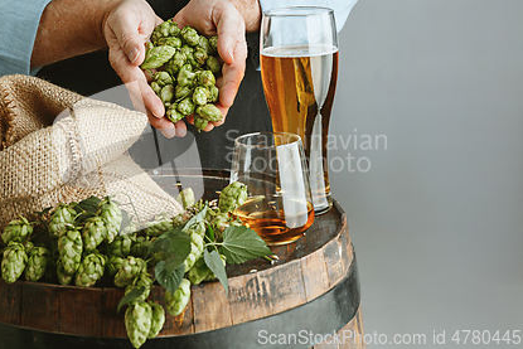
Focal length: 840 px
<question>Could you estimate how far the wooden barrel at <204, 321> is from the camera in cm? Number only.</question>
<answer>86.4</answer>
<question>Could you estimate how far the green hop cone at <69, 250> is from the camera in cm? Number only.</question>
<answer>85.4</answer>
<question>Could you estimate how far the tall beer glass at <301, 85> is from the camera in cm? Number only.</question>
<answer>106.9</answer>
<question>Could you estimate how far the spot at pixel <9, 205> is from the camera in cm? Number only.</question>
<answer>95.3</answer>
<question>Could you estimate how far the burlap sack at <44, 154> is from the camera in cm? Number only.</question>
<answer>95.3</answer>
<question>Could you estimate how far the spot at pixel <272, 205> is from the camera in cm? Number only.</question>
<answer>95.6</answer>
<question>Am I right that the spot at pixel <202, 260> is closer to the camera than the spot at pixel <253, 8>, or not? (Y/N)</question>
<answer>Y</answer>
